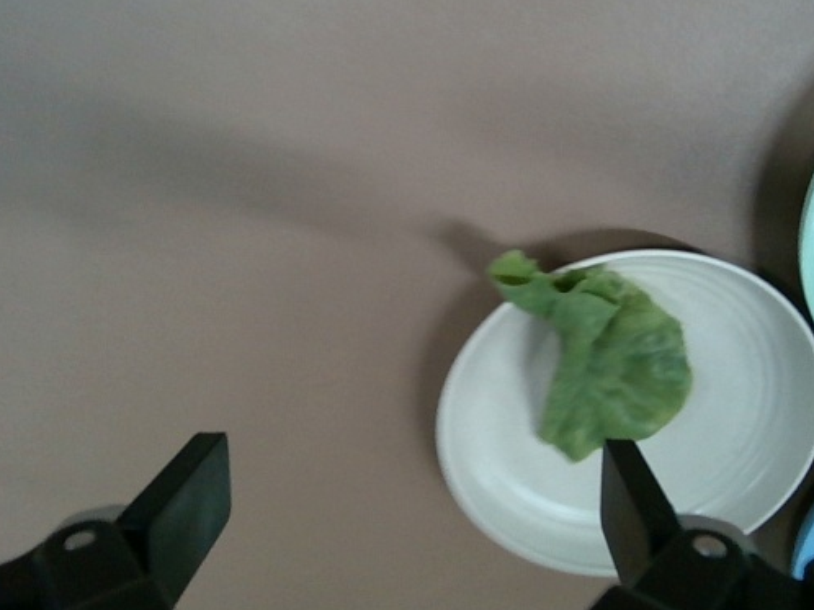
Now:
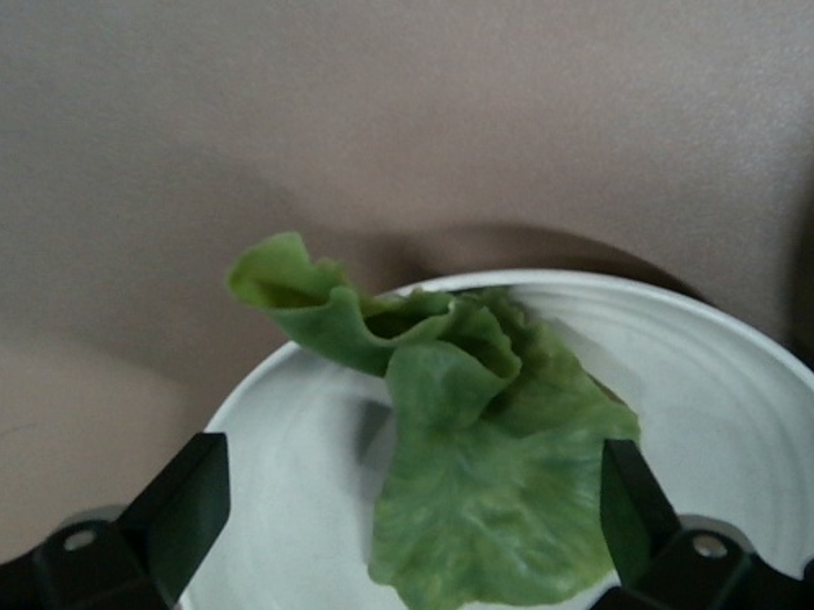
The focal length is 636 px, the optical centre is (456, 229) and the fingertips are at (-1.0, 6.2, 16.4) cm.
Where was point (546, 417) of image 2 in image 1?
[634, 329]
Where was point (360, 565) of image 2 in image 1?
[530, 434]
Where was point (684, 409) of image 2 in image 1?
[704, 317]
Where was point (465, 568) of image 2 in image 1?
[594, 424]
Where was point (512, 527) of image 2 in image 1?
[618, 397]
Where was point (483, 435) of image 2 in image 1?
[601, 343]
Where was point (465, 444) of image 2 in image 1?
[592, 350]
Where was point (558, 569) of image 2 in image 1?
[646, 418]
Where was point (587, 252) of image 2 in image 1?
[642, 238]
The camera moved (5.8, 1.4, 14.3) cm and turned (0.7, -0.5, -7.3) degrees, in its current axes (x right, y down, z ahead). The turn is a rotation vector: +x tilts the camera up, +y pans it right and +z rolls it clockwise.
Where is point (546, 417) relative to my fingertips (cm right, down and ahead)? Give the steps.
In image 1: (634, 329)
Lens distortion: small
With the camera's turn undone = (634, 329) rotated by (-0.7, 0.5, 7.3) degrees = (626, 359)
Disparity in x = 626 - 546 = 80 px
Pixels from centre = 626 - 456 = 170 px
Depth = (focal length · move right - pixels from centre · move ahead) / disparity = (636 · 5.8 - 170 · 14.3) / 80 = (3688.8 - 2431) / 80 = 1257.8 / 80 = 15.7 cm
Right of the camera = (x - centre x) · depth / focal length = (546 - 456) · 15.7 / 636 = 2.2 cm
Down from the camera = (y - centre y) · depth / focal length = (417 - 229) · 15.7 / 636 = 4.6 cm
Offset = (right, down, depth) - fingertips = (2.2, 4.6, 15.7) - (-1.0, 6.2, 16.4) = (3.2, -1.6, -0.7) cm
Between the fingers? maybe
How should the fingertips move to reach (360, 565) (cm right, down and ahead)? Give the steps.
In image 1: (530, 434)
Lens distortion: small
With the camera's turn undone = (530, 434) rotated by (-0.7, 0.5, 7.3) degrees = (509, 451)
Disparity in x = 509 - 360 = 149 px
Pixels from centre = 509 - 456 = 53 px
Depth = (focal length · move right - pixels from centre · move ahead) / disparity = (636 · 5.8 - 53 · 14.3) / 149 = (3688.8 - 757.9) / 149 = 2930.9 / 149 = 19.7 cm
Right of the camera = (x - centre x) · depth / focal length = (360 - 456) · 19.7 / 636 = -3.0 cm
Down from the camera = (y - centre y) · depth / focal length = (565 - 229) · 19.7 / 636 = 10.4 cm
Offset = (right, down, depth) - fingertips = (-3.0, 10.4, 19.7) - (-1.0, 6.2, 16.4) = (-2.0, 4.2, 3.3) cm
Between the fingers? no
